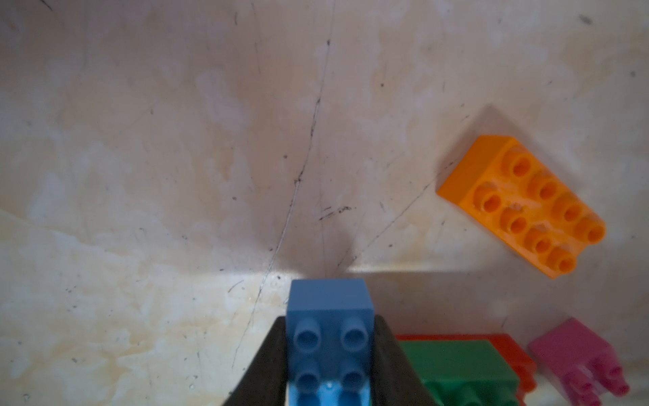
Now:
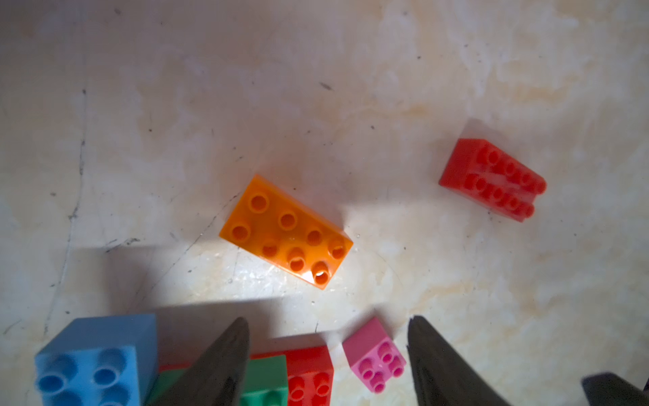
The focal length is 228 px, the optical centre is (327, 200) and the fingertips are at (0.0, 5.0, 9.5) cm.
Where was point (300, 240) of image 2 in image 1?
[553, 217]
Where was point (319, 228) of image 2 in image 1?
[578, 204]
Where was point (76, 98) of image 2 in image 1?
[320, 50]
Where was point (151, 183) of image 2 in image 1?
[372, 146]
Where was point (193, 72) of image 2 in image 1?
[437, 12]
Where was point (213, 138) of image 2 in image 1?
[443, 93]
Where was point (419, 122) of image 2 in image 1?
out of view
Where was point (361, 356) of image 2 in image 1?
[572, 360]
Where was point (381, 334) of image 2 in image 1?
[598, 340]
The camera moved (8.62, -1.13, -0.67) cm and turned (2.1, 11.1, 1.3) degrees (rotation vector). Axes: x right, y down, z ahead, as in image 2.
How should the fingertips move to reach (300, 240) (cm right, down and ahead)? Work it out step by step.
Match in image 1: (553, 217)
Lens distortion: small
Corrected for the turn = (553, 217) rotated by (-2.1, -11.1, -1.3) degrees = (480, 218)
Disparity in x = 480 − 300 = 180 px
Pixels from centre = 480 − 327 = 153 px
Depth = (focal length × move right − pixels from centre × move ahead) ÷ disparity = (228 × 8.62 − 153 × (-0.67)) ÷ 180 = (1965.36 − (-102.51)) ÷ 180 = 2067.87 ÷ 180 = 11.5 cm
Right of the camera = (x − centre x) × depth ÷ focal length = (300 − 327) × 11.5 ÷ 228 = -1.4 cm
Down from the camera = (y − centre y) × depth ÷ focal length = (240 − 200) × 11.5 ÷ 228 = 2.0 cm
From the fingertips = (right, down, depth) − fingertips = (-1.4, 2.0, 11.5) − (0.0, 5.0, 9.5) = (-1.4, -3.0, 2.0) cm
Between the fingers? no
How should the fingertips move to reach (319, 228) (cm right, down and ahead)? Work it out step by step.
Match in image 1: (578, 204)
Lens distortion: small
Corrected for the turn = (578, 204) rotated by (-2.1, -11.1, -1.3) degrees = (497, 207)
Disparity in x = 497 − 319 = 178 px
Pixels from centre = 497 − 327 = 170 px
Depth = (focal length × move right − pixels from centre × move ahead) ÷ disparity = (228 × 8.62 − 170 × (-0.67)) ÷ 178 = (1965.36 − (-113.9)) ÷ 178 = 2079.26 ÷ 178 = 11.7 cm
Right of the camera = (x − centre x) × depth ÷ focal length = (319 − 327) × 11.7 ÷ 228 = -0.4 cm
Down from the camera = (y − centre y) × depth ÷ focal length = (228 − 200) × 11.7 ÷ 228 = 1.4 cm
From the fingertips = (right, down, depth) − fingertips = (-0.4, 1.4, 11.7) − (0.0, 5.0, 9.5) = (-0.4, -3.6, 2.2) cm
Between the fingers? no
